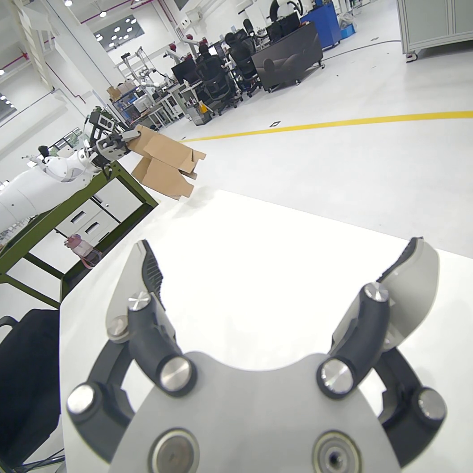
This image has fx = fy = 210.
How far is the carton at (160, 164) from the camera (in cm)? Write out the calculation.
True size: about 15.4 cm
Opposite edges: (150, 188), (172, 140)
Size in pixels = sqrt((172 - 150)^2 + (188 - 140)^2) = 53 px
Depth = focal length * true size / size in pixels = 210 * 15.4 / 53 = 61.0 cm
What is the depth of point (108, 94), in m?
5.38
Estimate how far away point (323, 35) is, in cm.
357.2
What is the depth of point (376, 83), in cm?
218.6
